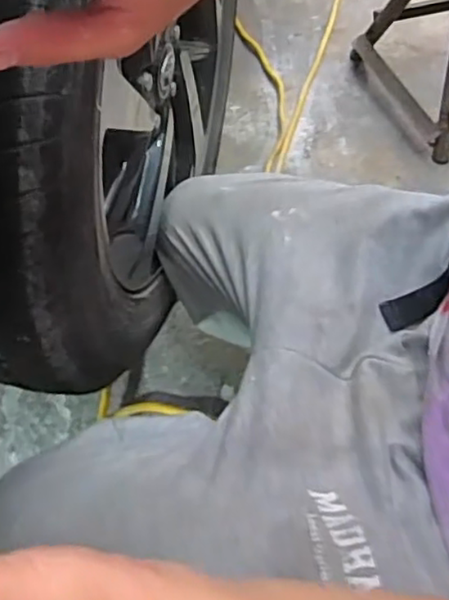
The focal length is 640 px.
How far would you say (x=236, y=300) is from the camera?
63.9 cm

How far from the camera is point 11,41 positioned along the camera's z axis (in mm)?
218

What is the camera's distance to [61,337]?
488 mm

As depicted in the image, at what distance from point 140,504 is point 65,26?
33.1cm

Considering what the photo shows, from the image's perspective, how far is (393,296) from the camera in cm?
58.9

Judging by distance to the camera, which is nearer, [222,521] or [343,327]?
[222,521]

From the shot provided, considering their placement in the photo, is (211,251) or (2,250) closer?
(2,250)

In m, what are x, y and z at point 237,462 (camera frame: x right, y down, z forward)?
(0.006, 0.103, 0.481)

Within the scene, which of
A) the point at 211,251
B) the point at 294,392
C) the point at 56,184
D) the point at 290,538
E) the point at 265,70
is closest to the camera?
the point at 56,184

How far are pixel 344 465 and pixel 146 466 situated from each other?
5.46 inches

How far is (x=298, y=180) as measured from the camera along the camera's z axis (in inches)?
26.38

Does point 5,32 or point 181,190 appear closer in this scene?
point 5,32

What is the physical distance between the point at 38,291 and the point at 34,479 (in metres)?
0.143

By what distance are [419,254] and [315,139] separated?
1.501 ft

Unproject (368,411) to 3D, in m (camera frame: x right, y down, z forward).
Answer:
(0.100, 0.072, 0.507)

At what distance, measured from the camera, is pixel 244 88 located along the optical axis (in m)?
1.052

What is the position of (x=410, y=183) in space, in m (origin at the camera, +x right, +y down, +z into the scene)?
(0.274, -0.178, 0.968)

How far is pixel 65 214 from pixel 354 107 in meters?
0.732

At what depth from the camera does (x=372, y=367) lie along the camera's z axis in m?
0.540

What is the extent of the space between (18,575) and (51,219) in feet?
0.790

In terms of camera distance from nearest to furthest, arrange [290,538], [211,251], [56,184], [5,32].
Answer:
[5,32], [56,184], [290,538], [211,251]

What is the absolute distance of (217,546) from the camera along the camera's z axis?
444 mm

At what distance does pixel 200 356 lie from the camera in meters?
0.842
